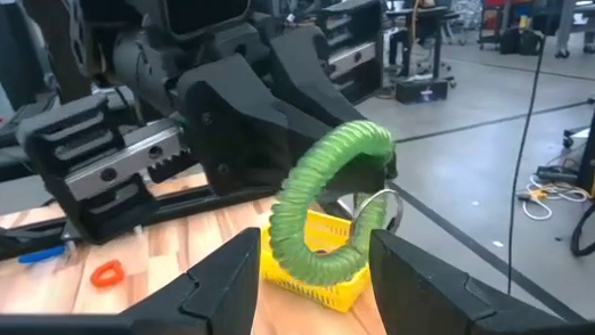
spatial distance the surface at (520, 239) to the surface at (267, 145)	81 inches
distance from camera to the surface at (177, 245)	22 inches
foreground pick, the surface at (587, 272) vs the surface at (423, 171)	The surface at (587, 272)
